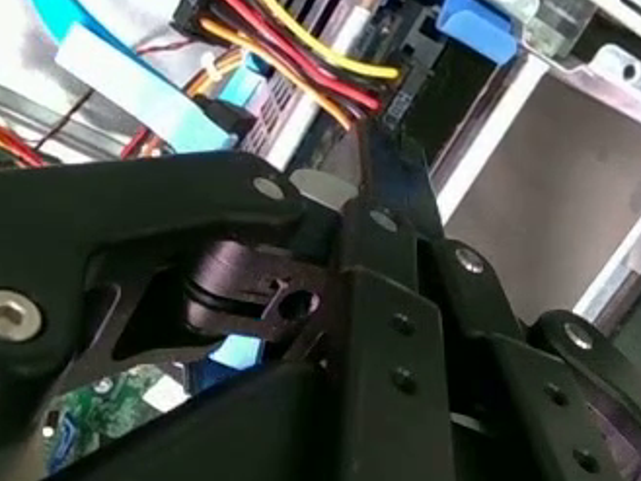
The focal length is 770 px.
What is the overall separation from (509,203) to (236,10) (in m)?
0.145

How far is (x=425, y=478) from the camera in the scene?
0.238 ft

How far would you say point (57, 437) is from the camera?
1.123ft

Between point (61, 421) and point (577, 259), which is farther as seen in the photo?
point (61, 421)

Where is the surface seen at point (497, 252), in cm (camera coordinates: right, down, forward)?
(6.1, 0.4, 26.7)

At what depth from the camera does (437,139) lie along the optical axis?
0.175 m

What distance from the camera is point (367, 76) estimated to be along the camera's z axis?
0.529 ft

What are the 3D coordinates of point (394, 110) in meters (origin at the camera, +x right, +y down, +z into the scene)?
(0.015, -0.027, 0.160)

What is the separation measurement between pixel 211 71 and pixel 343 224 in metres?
0.138

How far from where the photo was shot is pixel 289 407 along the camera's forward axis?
0.084 meters

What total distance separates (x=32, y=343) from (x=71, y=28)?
0.075m

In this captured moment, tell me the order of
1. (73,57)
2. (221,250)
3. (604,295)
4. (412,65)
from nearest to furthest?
(221,250) → (73,57) → (412,65) → (604,295)

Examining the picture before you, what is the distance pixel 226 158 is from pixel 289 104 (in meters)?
0.073

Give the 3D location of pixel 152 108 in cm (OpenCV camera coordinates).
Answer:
(-2.8, -2.2, 12.6)

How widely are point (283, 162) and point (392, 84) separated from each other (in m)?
0.033

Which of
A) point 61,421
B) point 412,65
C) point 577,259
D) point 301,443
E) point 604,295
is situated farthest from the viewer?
point 61,421

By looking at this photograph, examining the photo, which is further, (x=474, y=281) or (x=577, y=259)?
(x=577, y=259)

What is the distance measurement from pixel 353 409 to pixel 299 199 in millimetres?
51

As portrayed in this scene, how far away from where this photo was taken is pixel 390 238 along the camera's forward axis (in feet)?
0.400

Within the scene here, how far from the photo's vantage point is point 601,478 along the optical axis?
8.2 cm

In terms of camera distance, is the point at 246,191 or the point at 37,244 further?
the point at 246,191

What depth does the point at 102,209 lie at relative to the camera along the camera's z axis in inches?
3.59

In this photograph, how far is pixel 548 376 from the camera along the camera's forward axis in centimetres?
9.8
